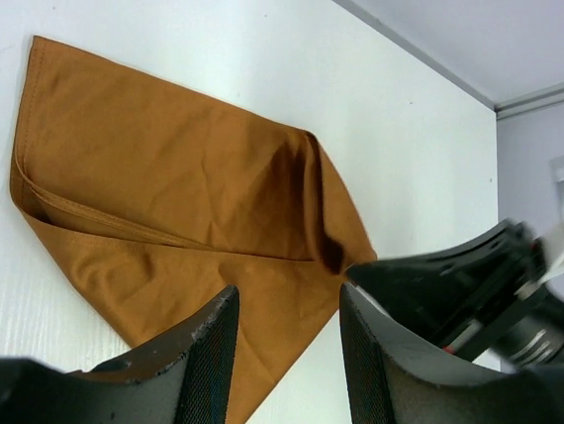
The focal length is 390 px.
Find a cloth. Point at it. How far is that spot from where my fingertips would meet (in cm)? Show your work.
Where the fingertips would meet: pixel (285, 288), depth: about 14.9 cm
Cloth: pixel (163, 195), depth: about 32.7 cm
Forward = object depth - fingertip depth = 32.7 - 14.9 = 17.8 cm
Right of the fingertips: about -10.4 cm
Down from the fingertips: about -5.6 cm
Total distance = sqrt(forward^2 + right^2 + down^2) = sqrt(17.8^2 + (-10.4)^2 + (-5.6)^2) = 21.4 cm
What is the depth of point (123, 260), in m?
0.298
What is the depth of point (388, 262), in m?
0.293
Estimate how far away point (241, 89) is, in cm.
38.3
